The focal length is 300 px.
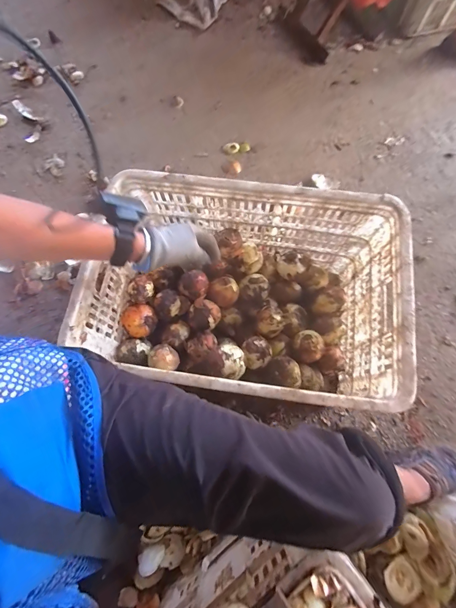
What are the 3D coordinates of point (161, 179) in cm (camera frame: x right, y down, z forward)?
(-11.7, -21.9, 52.0)

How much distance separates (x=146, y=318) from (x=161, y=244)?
22.6 centimetres

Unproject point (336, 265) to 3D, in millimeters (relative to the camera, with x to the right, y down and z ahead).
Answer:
(261, -93, 712)

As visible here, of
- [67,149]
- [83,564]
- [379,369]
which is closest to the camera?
[83,564]

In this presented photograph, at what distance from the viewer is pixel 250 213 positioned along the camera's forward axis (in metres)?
0.574

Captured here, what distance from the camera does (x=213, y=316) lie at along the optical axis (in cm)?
60.9

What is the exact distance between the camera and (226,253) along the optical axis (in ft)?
2.087

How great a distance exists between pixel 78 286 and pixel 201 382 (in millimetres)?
240

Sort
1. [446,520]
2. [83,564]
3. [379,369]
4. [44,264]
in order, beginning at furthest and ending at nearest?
[44,264] → [446,520] → [379,369] → [83,564]

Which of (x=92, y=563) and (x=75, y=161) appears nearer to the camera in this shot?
(x=92, y=563)

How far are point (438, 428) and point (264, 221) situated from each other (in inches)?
22.49

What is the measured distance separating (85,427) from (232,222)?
453mm

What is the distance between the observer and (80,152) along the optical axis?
2.706ft

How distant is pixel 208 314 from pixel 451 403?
1.855 feet

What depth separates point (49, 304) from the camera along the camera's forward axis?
0.724 meters

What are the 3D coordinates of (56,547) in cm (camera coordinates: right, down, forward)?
(-14.7, 20.8, 25.3)

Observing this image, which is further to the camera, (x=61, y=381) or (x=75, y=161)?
(x=75, y=161)

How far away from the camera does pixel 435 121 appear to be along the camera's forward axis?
2.772 feet

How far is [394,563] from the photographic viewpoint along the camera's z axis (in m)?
0.543

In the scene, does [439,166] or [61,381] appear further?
[439,166]

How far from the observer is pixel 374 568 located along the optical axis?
0.574 meters

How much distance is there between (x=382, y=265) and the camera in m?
0.521

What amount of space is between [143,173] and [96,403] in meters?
0.383
